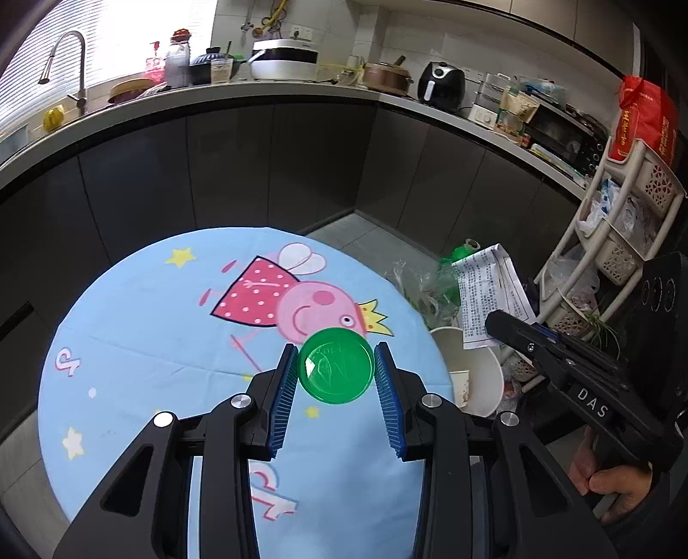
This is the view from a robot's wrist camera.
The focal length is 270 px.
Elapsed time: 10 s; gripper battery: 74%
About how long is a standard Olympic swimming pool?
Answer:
An Olympic swimming pool is 50 metres long.
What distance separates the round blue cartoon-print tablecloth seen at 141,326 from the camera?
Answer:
265 mm
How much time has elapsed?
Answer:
The elapsed time is 10 s.
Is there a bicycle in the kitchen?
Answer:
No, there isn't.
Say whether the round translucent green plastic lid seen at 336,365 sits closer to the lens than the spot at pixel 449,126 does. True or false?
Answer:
True
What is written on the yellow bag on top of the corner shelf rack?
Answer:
The bag there is red, not yellow.
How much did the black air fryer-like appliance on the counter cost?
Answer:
Can't tell from the photo.
